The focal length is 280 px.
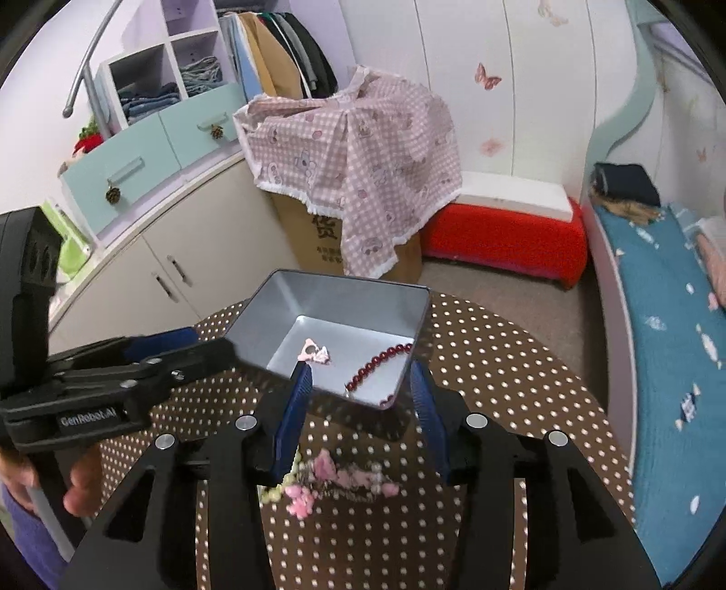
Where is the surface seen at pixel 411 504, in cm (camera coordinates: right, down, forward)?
(3.6, 13.6, 15.1)

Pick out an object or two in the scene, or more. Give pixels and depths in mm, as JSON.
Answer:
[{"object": "pink hair ornaments", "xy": [336, 481], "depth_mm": 170}]

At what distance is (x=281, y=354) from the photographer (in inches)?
10.40

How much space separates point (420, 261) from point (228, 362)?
1.244 metres

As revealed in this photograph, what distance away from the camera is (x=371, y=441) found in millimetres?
190

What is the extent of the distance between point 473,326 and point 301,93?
47.14 inches

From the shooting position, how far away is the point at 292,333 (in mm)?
278

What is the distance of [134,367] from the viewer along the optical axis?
94 mm

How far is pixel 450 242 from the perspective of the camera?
1205 mm

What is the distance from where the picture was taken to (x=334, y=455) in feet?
0.616

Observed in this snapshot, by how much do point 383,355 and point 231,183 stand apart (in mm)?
883

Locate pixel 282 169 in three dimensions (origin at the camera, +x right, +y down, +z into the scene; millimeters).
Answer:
(-250, -440, 830)

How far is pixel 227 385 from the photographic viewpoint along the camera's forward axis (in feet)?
0.828

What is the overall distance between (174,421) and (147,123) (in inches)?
35.57

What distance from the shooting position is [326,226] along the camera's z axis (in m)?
0.974

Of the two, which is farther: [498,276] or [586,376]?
[498,276]

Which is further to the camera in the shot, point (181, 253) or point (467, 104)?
point (467, 104)

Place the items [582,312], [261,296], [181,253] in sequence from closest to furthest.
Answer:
[261,296]
[181,253]
[582,312]
